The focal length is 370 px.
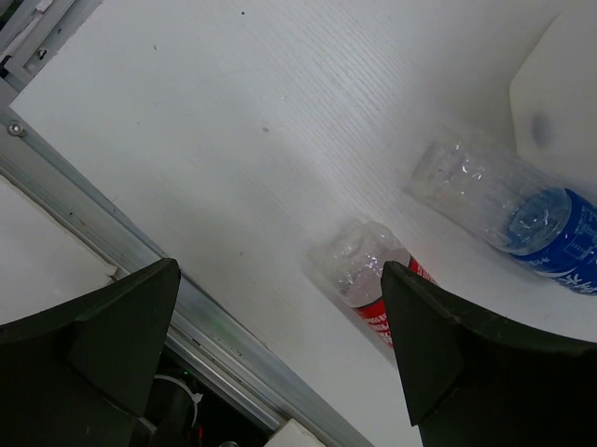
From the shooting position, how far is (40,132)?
11.52 inches

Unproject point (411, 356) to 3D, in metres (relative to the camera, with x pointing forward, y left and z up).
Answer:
(0.112, -0.037, -0.040)

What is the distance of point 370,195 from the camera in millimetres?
309

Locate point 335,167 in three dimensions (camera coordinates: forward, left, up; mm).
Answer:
(304, -36, 50)

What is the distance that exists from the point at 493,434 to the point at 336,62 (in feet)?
0.911

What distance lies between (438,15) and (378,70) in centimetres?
6.2

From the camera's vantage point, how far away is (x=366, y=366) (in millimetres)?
338

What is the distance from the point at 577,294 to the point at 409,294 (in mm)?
315

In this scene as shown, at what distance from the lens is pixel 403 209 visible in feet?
1.025

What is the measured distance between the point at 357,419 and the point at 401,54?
1.076ft

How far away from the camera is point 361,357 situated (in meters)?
0.336

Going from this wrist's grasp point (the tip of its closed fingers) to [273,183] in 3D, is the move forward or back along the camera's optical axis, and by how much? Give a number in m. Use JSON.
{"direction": "forward", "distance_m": 0.156}

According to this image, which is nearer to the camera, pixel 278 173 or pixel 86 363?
pixel 86 363

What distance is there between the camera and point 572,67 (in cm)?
22.9

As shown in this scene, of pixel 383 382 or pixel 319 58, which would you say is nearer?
pixel 319 58

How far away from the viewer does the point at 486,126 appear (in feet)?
0.988

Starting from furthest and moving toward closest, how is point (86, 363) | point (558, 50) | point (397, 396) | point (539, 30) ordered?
point (397, 396)
point (539, 30)
point (558, 50)
point (86, 363)

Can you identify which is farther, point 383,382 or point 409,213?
point 383,382

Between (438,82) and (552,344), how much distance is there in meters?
0.277

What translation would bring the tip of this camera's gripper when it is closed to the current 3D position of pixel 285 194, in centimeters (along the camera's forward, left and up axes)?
(15.8, -0.1, 4.4)

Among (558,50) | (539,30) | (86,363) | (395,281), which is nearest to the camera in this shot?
(86,363)

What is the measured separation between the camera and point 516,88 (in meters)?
0.288

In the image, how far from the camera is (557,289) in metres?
0.329

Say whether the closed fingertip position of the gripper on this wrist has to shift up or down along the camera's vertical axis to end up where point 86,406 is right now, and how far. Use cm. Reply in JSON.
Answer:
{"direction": "down", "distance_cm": 2.6}

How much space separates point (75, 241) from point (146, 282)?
23.1cm

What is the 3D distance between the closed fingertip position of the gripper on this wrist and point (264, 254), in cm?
16.8

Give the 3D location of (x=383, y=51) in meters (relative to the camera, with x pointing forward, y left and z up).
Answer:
(0.289, -0.073, 0.139)
